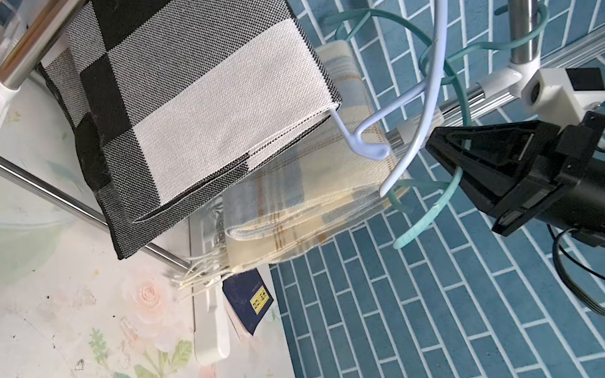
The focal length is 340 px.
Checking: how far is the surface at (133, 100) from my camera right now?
28.3 cm.
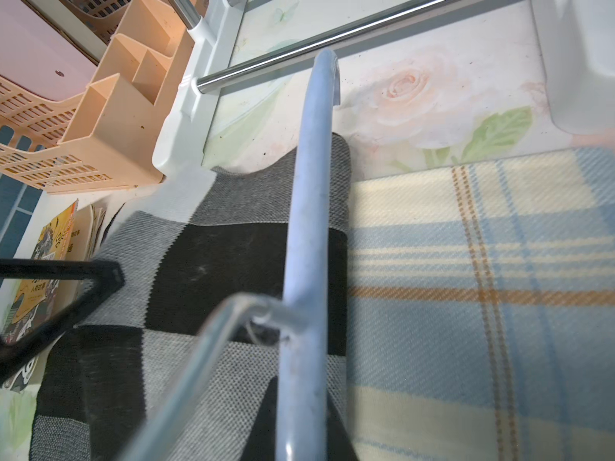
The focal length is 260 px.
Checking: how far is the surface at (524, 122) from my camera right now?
20.1 cm.
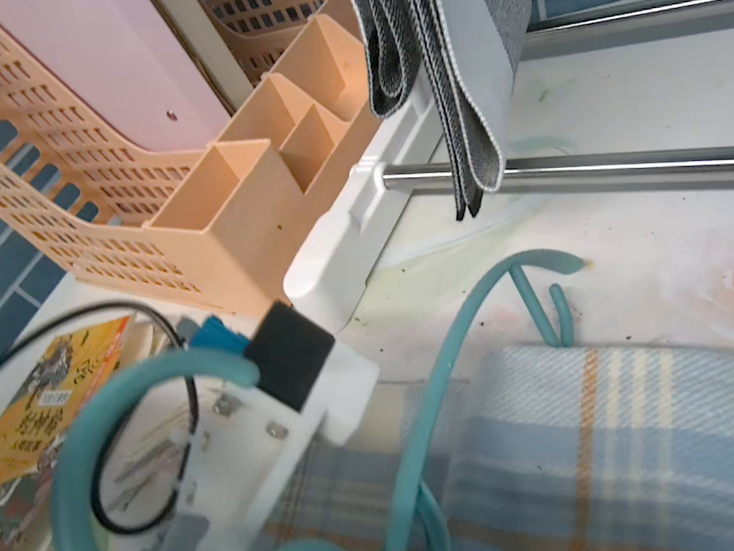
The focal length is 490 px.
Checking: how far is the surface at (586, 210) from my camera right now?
32.8 cm.
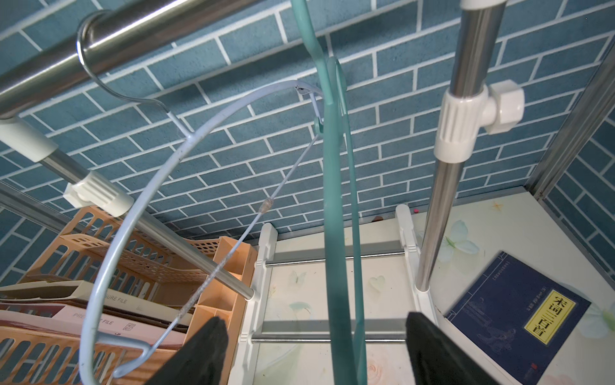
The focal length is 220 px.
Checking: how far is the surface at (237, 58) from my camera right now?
32.6 cm.
